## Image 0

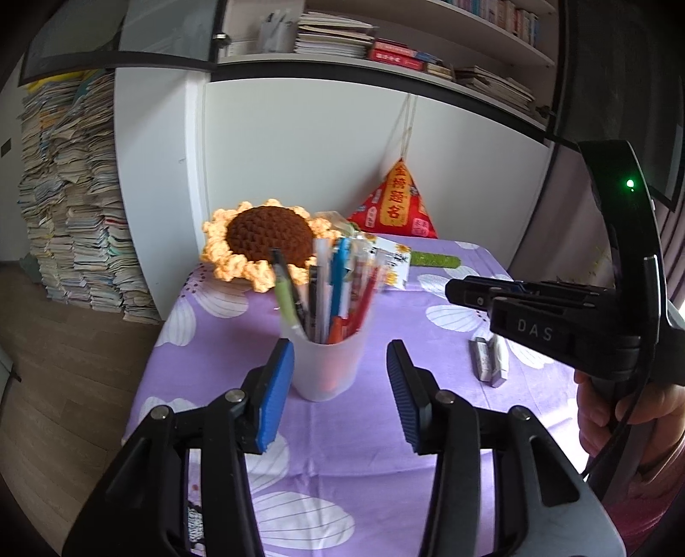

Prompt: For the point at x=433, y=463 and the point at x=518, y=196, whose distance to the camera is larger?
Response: The point at x=518, y=196

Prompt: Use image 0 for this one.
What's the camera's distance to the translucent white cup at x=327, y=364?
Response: 19.3 cm

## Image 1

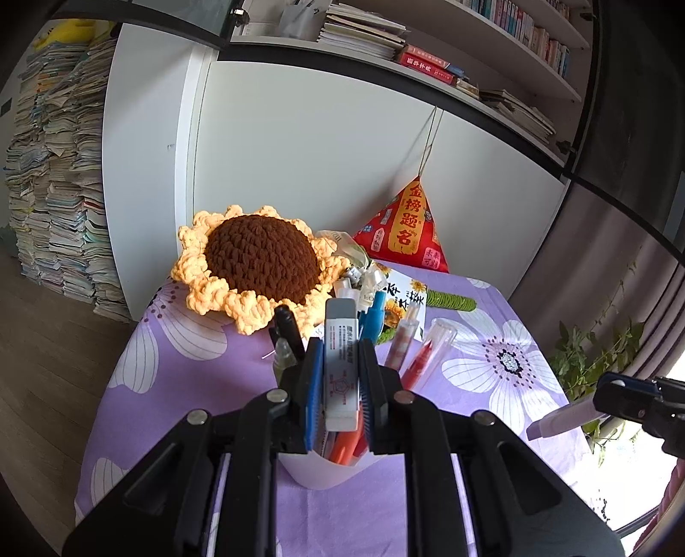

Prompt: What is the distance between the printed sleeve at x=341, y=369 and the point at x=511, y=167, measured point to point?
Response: 72.8 cm

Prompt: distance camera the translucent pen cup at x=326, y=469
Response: 10.7 cm

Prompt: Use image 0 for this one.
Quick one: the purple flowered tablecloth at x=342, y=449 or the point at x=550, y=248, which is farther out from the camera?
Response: The point at x=550, y=248

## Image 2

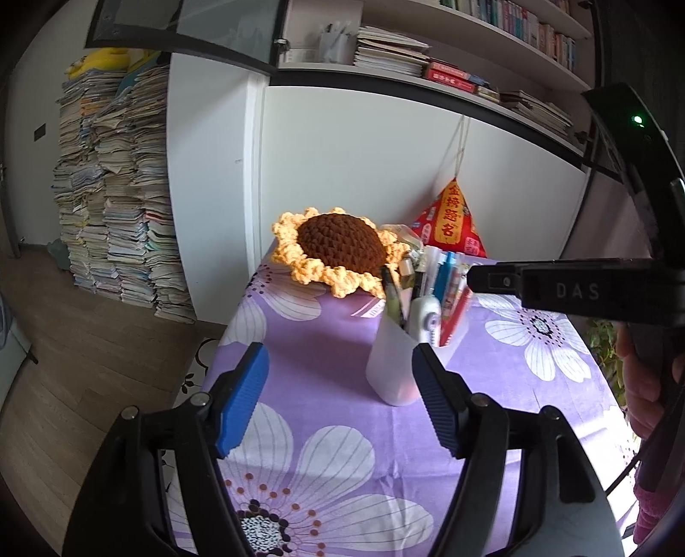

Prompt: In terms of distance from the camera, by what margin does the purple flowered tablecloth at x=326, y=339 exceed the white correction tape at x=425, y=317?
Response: 11.6 cm

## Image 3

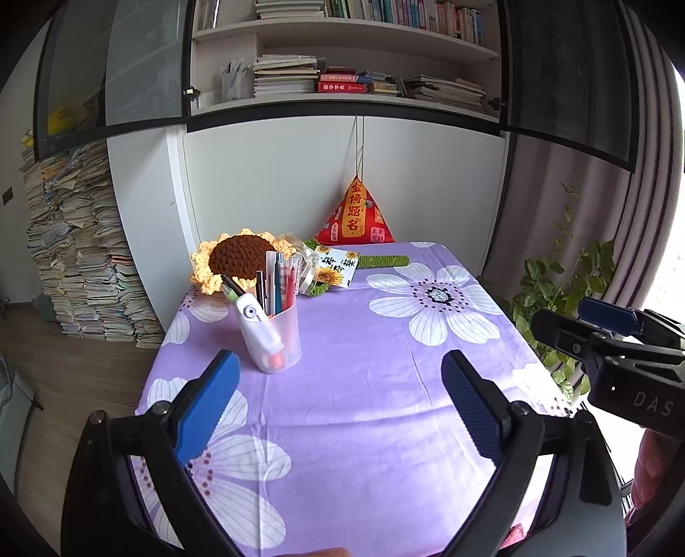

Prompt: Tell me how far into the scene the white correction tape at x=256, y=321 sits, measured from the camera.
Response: 26.4 cm

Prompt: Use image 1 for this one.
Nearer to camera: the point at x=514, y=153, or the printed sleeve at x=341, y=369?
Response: The printed sleeve at x=341, y=369

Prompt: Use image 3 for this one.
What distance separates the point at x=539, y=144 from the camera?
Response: 62.6 cm

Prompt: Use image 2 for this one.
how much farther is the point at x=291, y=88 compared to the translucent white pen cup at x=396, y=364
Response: 29.5 cm

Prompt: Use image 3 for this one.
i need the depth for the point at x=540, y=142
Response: 61.7 cm

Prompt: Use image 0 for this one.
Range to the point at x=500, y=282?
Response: 16.2 cm

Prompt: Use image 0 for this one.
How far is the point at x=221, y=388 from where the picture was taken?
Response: 22.4 cm

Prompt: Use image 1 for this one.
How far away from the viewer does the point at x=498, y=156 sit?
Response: 54.1 cm

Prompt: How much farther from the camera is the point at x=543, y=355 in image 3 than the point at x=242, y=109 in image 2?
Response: 8.4 cm

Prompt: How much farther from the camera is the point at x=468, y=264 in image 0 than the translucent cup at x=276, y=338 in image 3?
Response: 19.2 cm

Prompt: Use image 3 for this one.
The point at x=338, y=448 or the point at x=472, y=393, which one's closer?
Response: The point at x=472, y=393

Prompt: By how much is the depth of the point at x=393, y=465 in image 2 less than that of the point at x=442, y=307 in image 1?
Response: 20.3 cm

